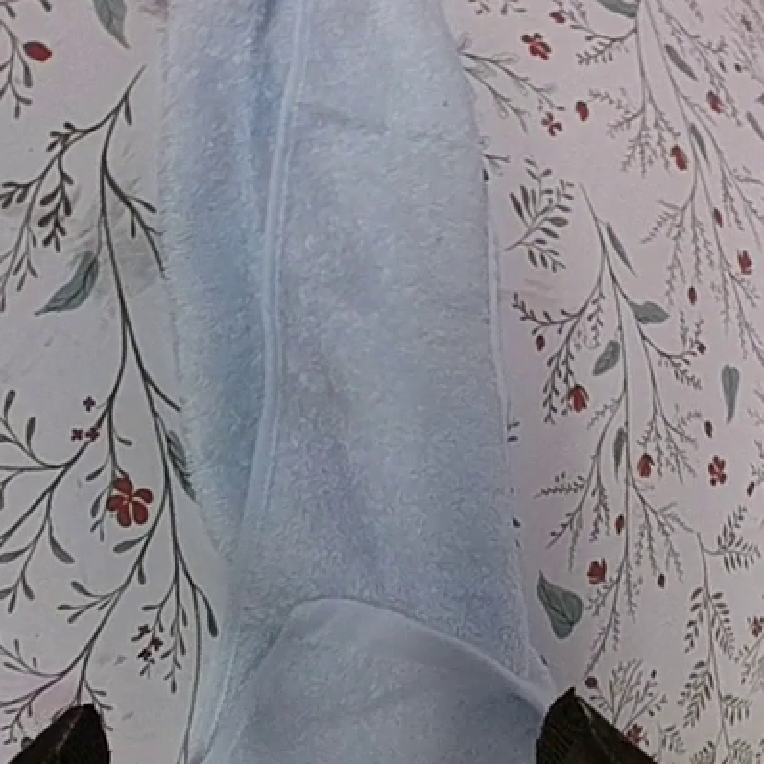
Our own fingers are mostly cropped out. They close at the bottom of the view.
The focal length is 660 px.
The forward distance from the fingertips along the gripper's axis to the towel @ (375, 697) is 71 millimeters.
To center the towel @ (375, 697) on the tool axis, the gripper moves 17 millimeters right and 77 millimeters down.
